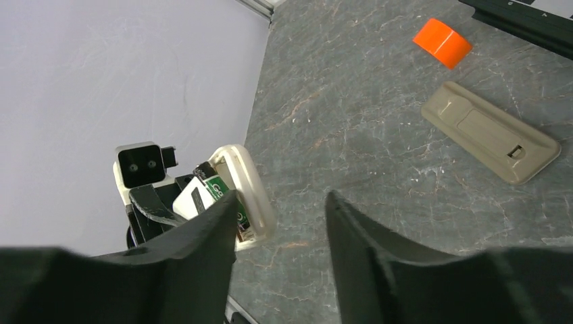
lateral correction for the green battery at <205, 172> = left
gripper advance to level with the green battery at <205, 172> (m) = 0.014
